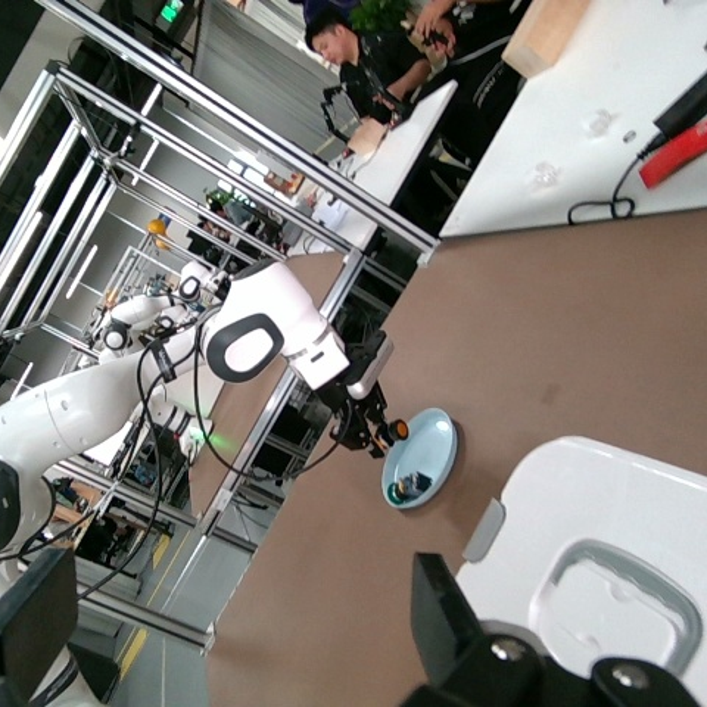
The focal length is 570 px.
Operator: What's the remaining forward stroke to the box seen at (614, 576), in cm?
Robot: 23.0 cm or so.
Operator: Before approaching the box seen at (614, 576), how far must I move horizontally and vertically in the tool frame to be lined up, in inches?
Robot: Move 9.9 in right and 5.1 in down.
